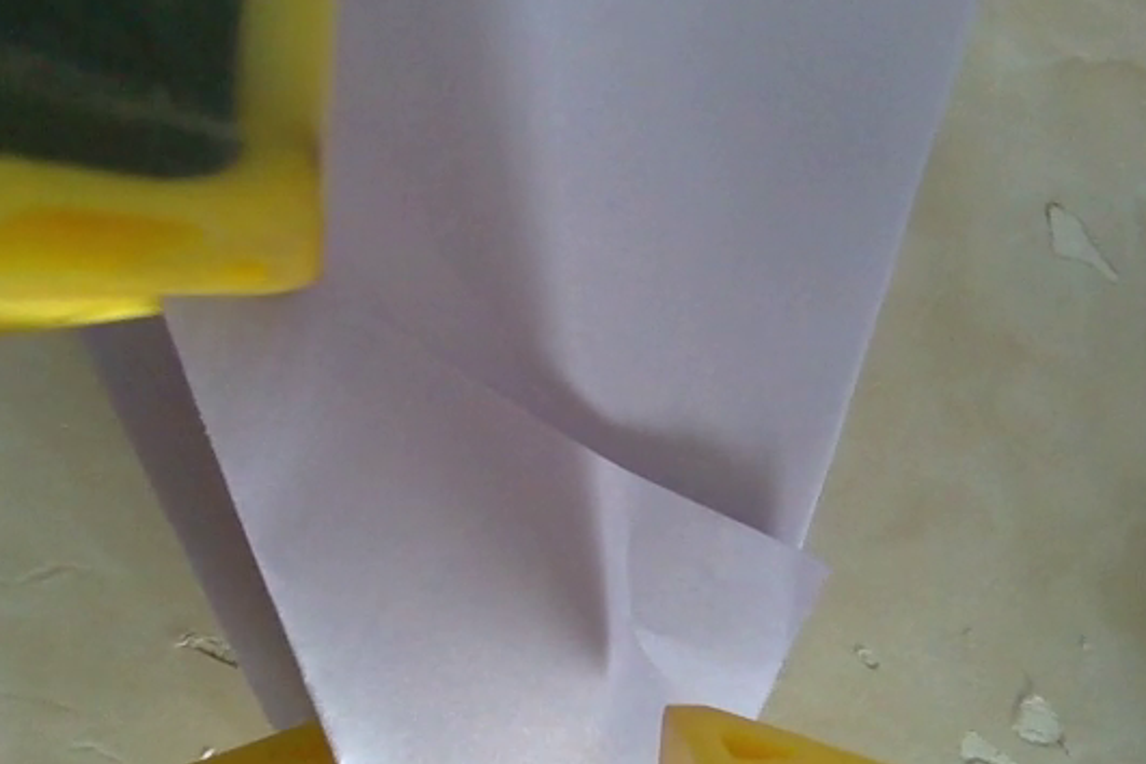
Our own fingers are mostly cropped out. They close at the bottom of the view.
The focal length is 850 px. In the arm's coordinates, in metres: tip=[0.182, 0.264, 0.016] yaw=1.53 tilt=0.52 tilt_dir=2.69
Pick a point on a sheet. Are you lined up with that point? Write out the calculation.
Sheet: pixel (553, 225)
Spot straight below the gripper: (537, 748)
Error right in the image ≈ 0.005 m
Error up in the image ≈ 0.061 m
Image right, in the arm's axes = (cos(yaw), sin(yaw)) = (cos(1.53), sin(1.53)) = (0.041, 0.999)
Image up, in the arm's axes = (-sin(yaw), cos(yaw)) = (-0.999, 0.041)
Move = error right × image right + error up × image up = 0.005 × (0.041, 0.999) + 0.061 × (-0.999, 0.041) = (-0.061, 0.007) m
New position = tip + move = (0.182, 0.264) + (-0.061, 0.007) = (0.121, 0.271) m
Length of the move = √((-0.061)² + 0.007²) = 0.061 m
Lined up (within 0.02 m)? 0.061 ≥ 0.02, so no
